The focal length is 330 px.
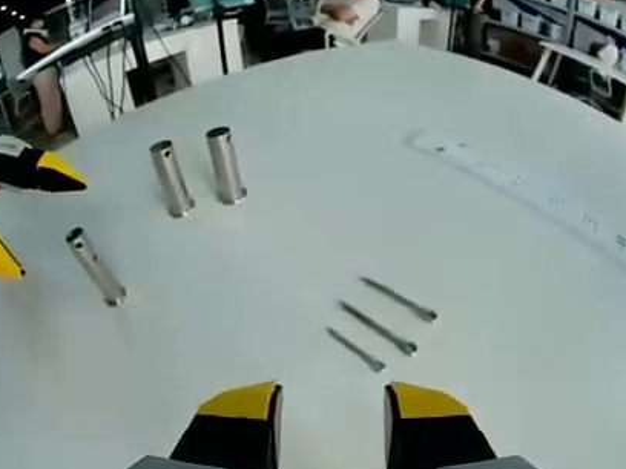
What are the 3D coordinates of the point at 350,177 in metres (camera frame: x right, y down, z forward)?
(0.034, -0.053, 0.293)

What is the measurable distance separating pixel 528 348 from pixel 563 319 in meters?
0.04

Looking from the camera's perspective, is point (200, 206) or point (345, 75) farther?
point (345, 75)

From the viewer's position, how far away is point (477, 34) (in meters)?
2.96

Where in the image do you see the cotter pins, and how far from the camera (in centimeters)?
(376, 328), 17.9 centimeters

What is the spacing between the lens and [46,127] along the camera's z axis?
8.260 feet

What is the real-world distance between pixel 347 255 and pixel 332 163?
0.399ft

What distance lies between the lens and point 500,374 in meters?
0.15

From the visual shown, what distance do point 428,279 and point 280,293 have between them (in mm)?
97

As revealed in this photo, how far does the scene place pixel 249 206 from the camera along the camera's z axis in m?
0.27

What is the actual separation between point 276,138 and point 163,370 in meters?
0.27

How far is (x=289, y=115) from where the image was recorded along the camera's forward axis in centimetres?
40.7

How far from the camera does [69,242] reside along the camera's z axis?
0.15 metres

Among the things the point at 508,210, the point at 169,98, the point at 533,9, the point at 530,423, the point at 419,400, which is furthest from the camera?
the point at 533,9

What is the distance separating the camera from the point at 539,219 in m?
0.24

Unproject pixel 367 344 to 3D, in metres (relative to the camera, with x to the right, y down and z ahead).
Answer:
(0.030, 0.061, 0.174)

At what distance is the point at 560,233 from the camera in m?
0.23

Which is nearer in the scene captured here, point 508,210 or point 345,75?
point 508,210
